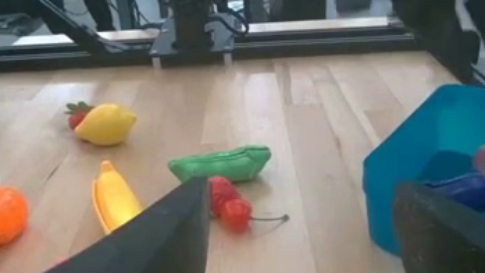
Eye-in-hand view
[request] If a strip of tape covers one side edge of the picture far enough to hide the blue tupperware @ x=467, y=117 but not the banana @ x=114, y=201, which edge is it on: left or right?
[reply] Right
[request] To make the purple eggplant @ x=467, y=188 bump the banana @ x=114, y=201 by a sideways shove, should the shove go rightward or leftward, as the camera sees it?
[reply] Leftward
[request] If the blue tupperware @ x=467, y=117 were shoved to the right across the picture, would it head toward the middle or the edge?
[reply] The edge
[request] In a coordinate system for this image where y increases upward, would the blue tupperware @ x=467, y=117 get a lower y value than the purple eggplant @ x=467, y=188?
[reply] No
